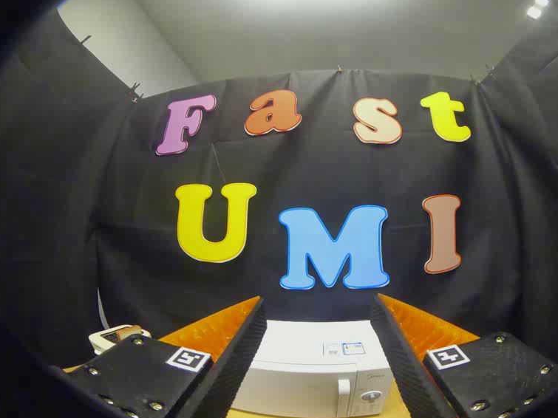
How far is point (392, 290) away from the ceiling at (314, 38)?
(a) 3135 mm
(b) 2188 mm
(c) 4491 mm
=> b
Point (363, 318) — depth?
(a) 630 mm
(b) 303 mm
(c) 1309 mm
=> a
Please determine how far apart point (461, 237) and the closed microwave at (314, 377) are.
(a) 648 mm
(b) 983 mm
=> a
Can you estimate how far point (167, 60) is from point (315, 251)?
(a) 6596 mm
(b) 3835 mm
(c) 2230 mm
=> c
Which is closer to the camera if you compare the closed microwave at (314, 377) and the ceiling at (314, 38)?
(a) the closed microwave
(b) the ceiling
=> a
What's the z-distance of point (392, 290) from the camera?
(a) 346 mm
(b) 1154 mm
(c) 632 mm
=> c
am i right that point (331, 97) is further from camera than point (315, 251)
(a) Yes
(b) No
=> a
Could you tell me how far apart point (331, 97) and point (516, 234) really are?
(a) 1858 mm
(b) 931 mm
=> b
